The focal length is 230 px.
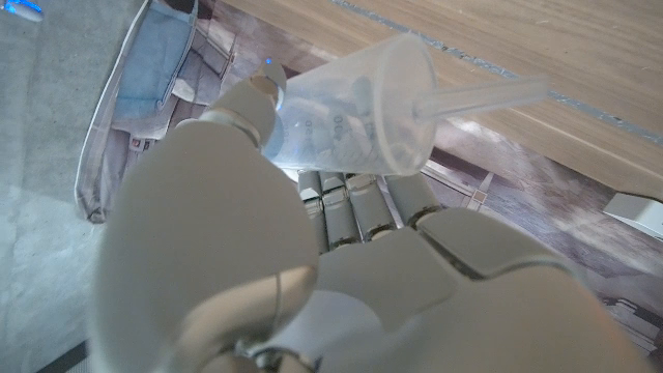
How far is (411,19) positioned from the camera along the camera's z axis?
27.4 cm

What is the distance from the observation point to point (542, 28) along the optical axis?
7.61 inches

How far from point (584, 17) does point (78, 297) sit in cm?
165.5

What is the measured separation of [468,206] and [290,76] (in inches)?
21.59

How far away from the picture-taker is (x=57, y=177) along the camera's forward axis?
2.487 feet

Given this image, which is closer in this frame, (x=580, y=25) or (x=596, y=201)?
(x=580, y=25)

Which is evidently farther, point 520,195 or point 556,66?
point 520,195

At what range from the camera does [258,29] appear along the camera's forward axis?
25.03 inches

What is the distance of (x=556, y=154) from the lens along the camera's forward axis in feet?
1.491

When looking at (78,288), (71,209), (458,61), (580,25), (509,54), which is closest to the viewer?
(580,25)

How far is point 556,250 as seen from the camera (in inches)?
20.17

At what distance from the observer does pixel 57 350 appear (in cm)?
105.6

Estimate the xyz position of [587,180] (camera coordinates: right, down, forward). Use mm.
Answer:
(552, -23, 486)

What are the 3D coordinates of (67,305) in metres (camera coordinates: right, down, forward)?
(-1.123, 0.449, 1.002)

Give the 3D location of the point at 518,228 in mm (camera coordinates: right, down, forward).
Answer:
(456, 78, 546)

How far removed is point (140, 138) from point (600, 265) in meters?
1.309

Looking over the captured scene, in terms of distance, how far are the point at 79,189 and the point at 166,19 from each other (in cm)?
63.4

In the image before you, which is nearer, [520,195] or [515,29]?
[515,29]

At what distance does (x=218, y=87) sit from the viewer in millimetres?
695

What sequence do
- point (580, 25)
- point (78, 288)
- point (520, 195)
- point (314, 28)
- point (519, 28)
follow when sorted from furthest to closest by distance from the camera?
1. point (78, 288)
2. point (520, 195)
3. point (314, 28)
4. point (519, 28)
5. point (580, 25)

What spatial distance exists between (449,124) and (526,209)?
25.2 centimetres

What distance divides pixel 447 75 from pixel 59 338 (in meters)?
1.727

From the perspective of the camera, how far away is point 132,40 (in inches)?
27.82
